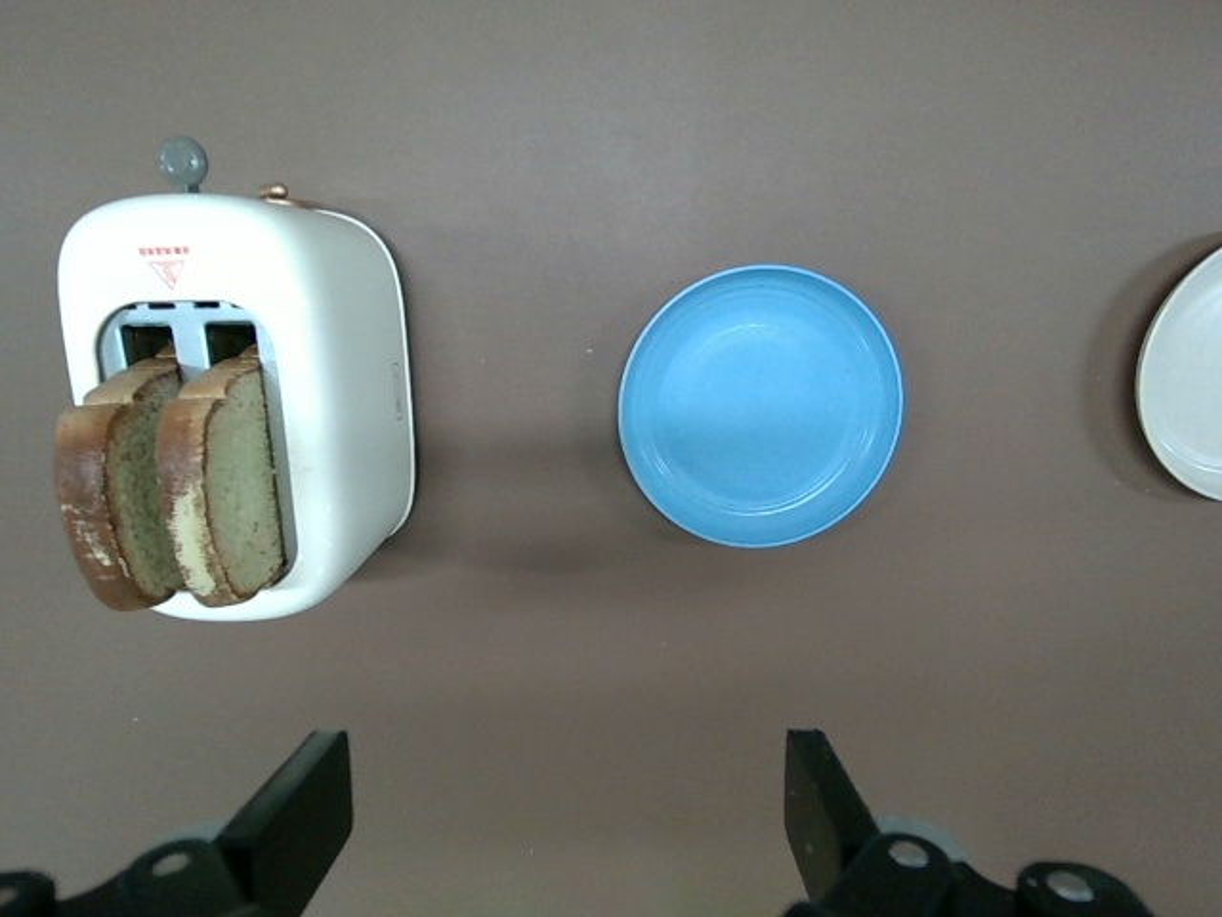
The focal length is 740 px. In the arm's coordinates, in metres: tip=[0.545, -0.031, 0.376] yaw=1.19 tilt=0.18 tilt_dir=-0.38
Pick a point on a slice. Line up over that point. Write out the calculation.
Slice: at (107, 434)
Going straight down, the gripper lands at: (602, 412)
Offset right in the image ≈ -0.203 m
Offset up in the image ≈ 0.038 m, ignoring height (the point only appears below the landing spot because of the viewpoint)
Image right, in the arm's axes = (cos(yaw), sin(yaw)) = (cos(1.19), sin(1.19)) = (0.372, 0.928)
Image up, in the arm's axes = (-sin(yaw), cos(yaw)) = (-0.928, 0.372)
Move = offset right × image right + offset up × image up = -0.203 × (0.372, 0.928) + 0.038 × (-0.928, 0.372) = (-0.111, -0.174) m
New position = tip + move = (0.545, -0.031) + (-0.111, -0.174) = (0.434, -0.205) m
Length of the move = √((-0.111)² + (-0.174)²) = 0.206 m
Lined up before the move (within 0.02 m)? 0.206 ≥ 0.02, so no
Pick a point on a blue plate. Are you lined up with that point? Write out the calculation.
Blue plate: at (760, 390)
Going straight down, the gripper lands at: (602, 412)
Offset right in the image ≈ 0.114 m
Offset up in the image ≈ 0.014 m
Image right, in the arm's axes = (cos(yaw), sin(yaw)) = (cos(1.19), sin(1.19)) = (0.372, 0.928)
Image up, in the arm's axes = (-sin(yaw), cos(yaw)) = (-0.928, 0.372)
Move = offset right × image right + offset up × image up = 0.114 × (0.372, 0.928) + 0.014 × (-0.928, 0.372) = (0.029, 0.111) m
New position = tip + move = (0.545, -0.031) + (0.029, 0.111) = (0.574, 0.080) m
Length of the move = √(0.029² + 0.111²) = 0.115 m
Lined up (within 0.02 m)? 0.115 ≥ 0.02, so no
